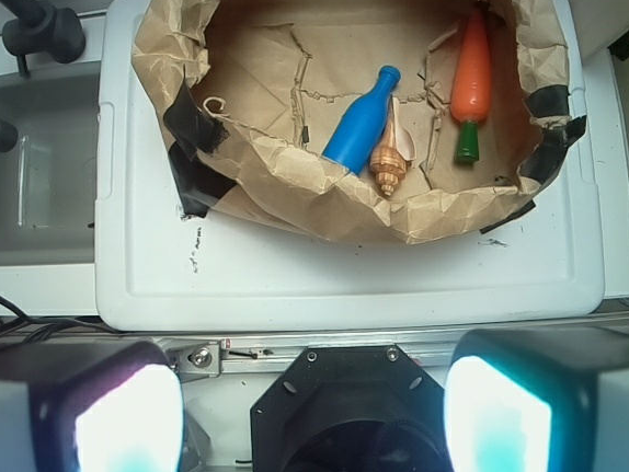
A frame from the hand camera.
Prompt: Locate a gray sink and estimate the distance from the camera (metres).
Response: (29, 174), 0.30 meters

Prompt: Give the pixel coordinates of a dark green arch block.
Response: Not in frame

Prompt: Check which of the surface at (98, 261) and the surface at (304, 161) is farther from the camera.
Response: The surface at (98, 261)

